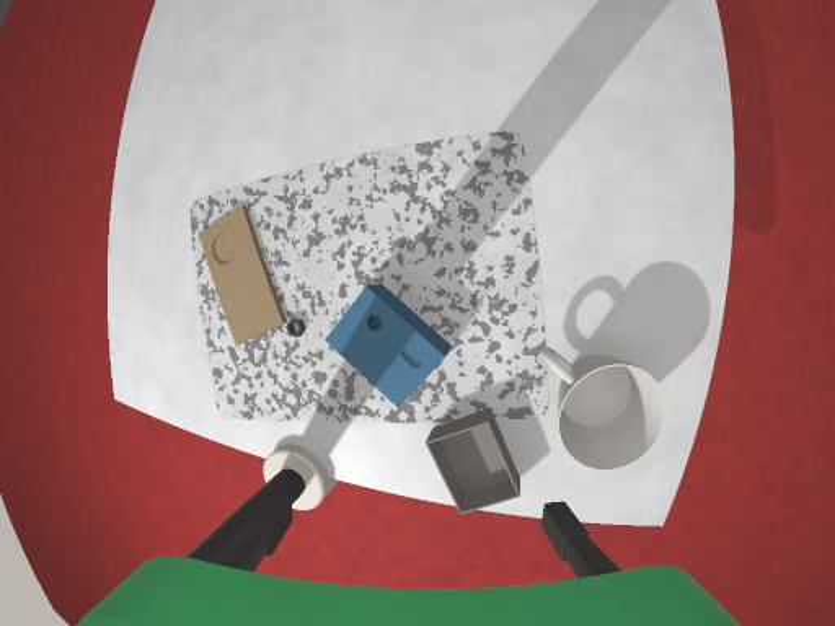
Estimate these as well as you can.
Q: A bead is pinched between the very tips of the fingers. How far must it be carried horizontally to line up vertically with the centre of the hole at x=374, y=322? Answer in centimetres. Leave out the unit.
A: 10.4
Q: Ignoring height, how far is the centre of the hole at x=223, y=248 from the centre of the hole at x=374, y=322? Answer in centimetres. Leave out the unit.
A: 22.7
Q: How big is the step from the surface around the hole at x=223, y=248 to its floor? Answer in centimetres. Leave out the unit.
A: 0.3
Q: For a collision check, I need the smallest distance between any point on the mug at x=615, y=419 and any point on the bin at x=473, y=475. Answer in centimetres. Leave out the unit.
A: 6.5
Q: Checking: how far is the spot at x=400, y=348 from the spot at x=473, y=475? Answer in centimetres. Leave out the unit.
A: 17.6
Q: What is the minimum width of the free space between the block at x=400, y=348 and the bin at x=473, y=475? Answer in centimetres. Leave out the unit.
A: 4.6
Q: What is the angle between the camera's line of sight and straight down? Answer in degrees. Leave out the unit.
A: 15
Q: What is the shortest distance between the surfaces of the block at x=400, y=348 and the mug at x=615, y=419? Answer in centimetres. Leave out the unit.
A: 8.7
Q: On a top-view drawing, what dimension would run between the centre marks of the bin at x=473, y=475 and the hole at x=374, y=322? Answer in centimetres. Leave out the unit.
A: 18.0
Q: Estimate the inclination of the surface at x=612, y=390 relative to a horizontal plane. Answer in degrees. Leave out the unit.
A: 0
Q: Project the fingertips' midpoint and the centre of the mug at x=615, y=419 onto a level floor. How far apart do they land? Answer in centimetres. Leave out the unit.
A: 13.0
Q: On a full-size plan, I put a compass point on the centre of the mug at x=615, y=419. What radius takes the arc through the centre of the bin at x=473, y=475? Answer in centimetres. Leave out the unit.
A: 14.6
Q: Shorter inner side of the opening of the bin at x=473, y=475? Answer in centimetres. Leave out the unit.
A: 6.4
